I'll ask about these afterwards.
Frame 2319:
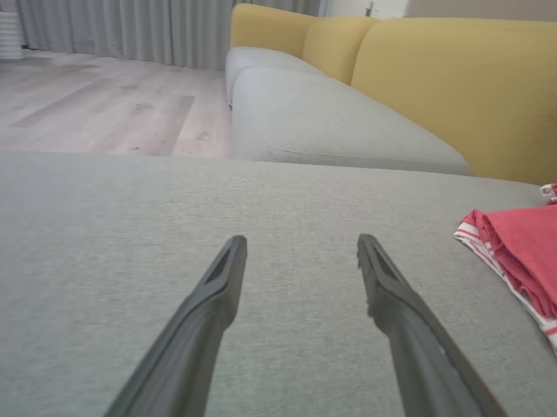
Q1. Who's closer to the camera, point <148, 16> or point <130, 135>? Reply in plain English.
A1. Point <130, 135> is closer.

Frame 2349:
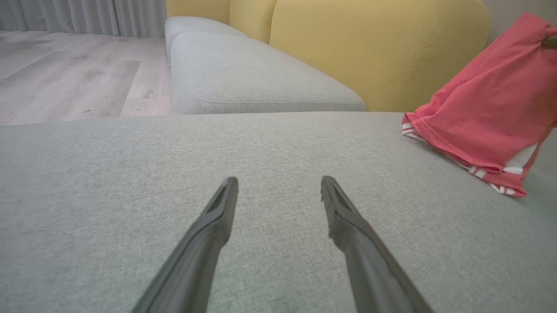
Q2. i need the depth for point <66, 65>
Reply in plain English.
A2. Roughly 4.8 feet from the viewpoint.

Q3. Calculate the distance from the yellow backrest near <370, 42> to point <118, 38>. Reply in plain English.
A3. They're about 10.2 feet apart.

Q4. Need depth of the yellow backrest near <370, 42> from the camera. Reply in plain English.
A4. Depth: 2.3 feet.

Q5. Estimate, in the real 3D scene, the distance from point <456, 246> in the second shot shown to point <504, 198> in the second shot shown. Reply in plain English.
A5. About 0.5 feet, straight-line.

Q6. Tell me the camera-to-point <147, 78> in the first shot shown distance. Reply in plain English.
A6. I'd say 8.1 feet.

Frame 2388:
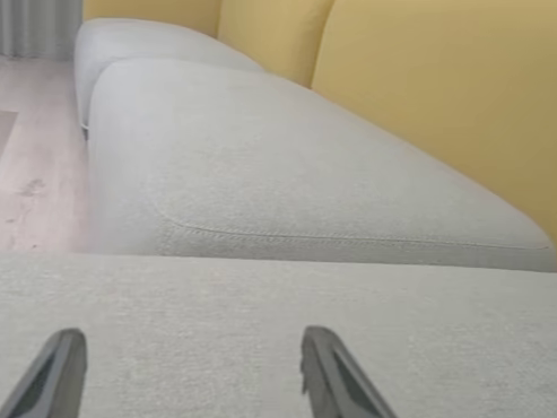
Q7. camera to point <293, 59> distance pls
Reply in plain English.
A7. It's 5.8 feet away.

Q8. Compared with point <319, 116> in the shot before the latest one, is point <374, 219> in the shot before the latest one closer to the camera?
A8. Yes.

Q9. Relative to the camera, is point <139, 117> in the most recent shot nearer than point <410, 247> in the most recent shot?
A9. No.

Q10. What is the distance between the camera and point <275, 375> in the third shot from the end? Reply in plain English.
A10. 0.5 feet, roughly.

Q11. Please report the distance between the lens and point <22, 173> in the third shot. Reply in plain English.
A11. I'd say 5.0 feet.

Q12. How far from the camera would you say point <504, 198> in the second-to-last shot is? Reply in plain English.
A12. Its depth is about 0.8 feet.

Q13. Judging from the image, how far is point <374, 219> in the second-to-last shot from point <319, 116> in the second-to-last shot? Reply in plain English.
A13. approx 0.8 feet

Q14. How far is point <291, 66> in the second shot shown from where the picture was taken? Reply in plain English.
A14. About 2.4 feet.

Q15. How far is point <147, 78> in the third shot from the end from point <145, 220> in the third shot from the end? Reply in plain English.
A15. Looks like 8.8 feet.

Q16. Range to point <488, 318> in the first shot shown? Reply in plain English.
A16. 0.6 feet from the camera.

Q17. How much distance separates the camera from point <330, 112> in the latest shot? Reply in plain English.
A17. That's 3.7 feet.

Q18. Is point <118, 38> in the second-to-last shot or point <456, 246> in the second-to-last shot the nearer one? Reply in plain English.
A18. It looks like point <456, 246> in the second-to-last shot is nearer.

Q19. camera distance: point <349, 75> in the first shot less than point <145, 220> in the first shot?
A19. No.

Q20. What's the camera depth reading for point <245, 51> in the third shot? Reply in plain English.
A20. Somewhere near 7.4 feet.

